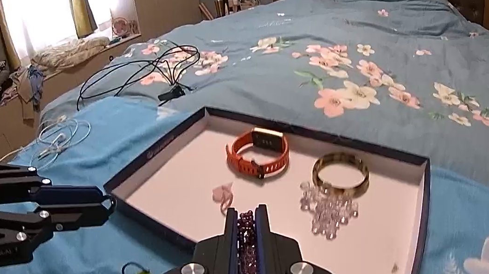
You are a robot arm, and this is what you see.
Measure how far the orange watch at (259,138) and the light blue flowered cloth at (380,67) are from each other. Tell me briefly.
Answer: roughly 59.4 cm
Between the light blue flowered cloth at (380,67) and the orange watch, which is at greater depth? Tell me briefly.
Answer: the light blue flowered cloth
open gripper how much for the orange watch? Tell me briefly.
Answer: Something like 7.0 cm.
